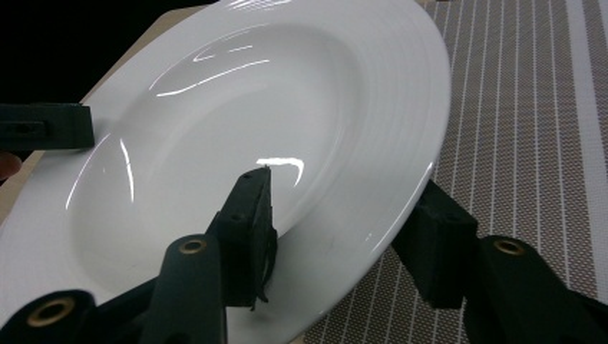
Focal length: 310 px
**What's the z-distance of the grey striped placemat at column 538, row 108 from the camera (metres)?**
about 0.241 m

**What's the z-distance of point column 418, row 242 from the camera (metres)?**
about 0.078 m

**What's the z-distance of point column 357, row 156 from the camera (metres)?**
about 0.091 m

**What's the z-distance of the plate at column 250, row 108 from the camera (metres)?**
about 0.171 m

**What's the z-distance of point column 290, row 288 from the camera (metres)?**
about 0.078 m

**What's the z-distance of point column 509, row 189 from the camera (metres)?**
about 0.213 m

